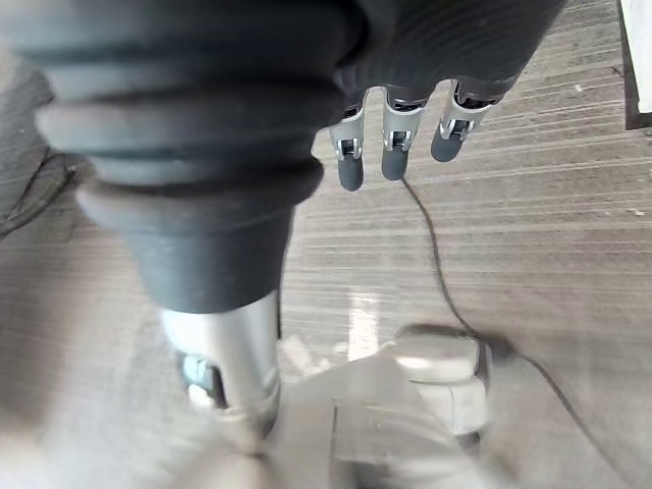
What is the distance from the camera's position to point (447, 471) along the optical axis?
0.573 feet

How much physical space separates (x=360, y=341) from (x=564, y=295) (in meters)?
0.390

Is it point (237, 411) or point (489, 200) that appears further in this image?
point (489, 200)

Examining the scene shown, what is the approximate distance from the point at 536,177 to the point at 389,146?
0.599 meters

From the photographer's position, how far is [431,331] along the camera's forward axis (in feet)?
2.017

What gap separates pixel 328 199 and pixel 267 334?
0.724 metres

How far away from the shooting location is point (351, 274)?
708mm

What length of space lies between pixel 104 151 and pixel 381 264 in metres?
0.662

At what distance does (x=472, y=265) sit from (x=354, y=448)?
21.63 inches

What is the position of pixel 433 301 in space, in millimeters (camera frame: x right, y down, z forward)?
(235, 90, 627)

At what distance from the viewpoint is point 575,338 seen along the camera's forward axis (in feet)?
1.766

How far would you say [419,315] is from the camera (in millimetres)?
631

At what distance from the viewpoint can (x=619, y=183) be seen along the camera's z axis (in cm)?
56.2

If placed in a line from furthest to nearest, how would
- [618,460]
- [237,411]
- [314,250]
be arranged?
[314,250], [618,460], [237,411]

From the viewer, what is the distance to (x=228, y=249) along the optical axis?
5.6 cm

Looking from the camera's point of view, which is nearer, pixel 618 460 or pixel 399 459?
pixel 399 459

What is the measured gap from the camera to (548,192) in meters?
0.603

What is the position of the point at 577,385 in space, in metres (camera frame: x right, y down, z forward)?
(0.441, 0.219, 0.520)

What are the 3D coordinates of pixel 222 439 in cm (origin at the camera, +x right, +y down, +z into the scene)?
(-5.1, 9.8, 16.6)

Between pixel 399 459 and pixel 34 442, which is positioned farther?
pixel 34 442

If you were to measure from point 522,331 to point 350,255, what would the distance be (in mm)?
365

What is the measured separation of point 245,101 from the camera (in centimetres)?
4.5

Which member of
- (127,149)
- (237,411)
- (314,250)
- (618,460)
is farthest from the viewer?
(314,250)
